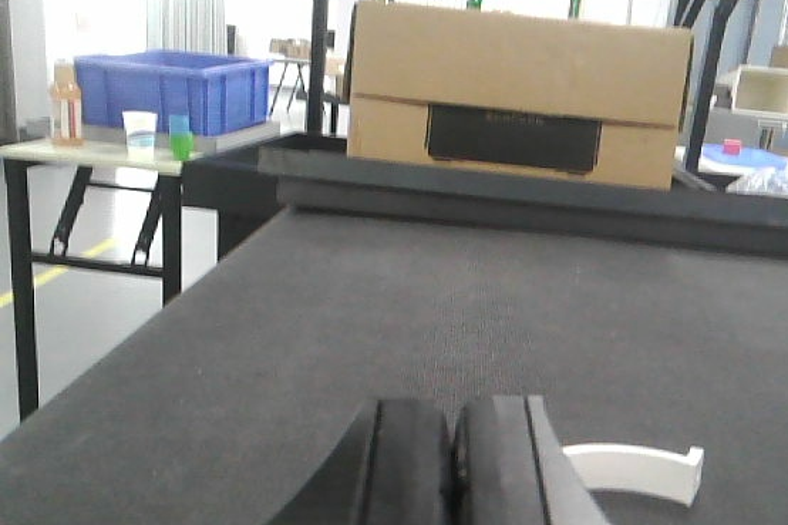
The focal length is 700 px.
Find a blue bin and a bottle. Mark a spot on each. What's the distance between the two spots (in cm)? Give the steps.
Blue bin: at (222, 90), depth ≈ 165.2 cm
Bottle: at (64, 90), depth ≈ 148.5 cm
Offset in the image plane ≈ 27.9 cm
Depth offset = 165.2 - 148.5 = 16.7 cm
Total distance = √(offset in the image plane² + depth offset²) = √(27.9² + 16.7²) = 32.5 cm
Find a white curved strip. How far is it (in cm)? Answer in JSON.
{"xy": [640, 470], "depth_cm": 41.6}
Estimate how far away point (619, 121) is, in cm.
98.3
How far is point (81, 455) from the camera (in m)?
0.409
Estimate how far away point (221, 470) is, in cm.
40.3
